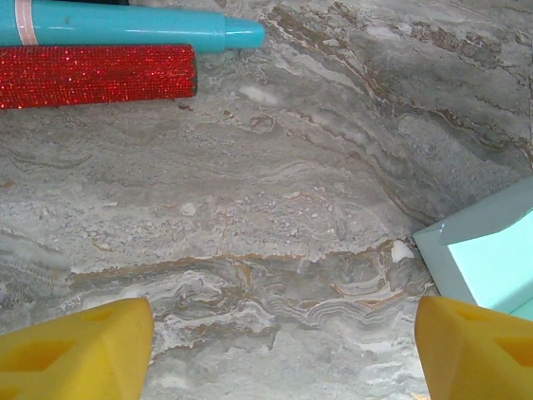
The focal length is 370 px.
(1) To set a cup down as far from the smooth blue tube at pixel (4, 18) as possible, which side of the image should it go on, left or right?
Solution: right
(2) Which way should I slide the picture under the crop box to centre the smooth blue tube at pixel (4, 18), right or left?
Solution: right
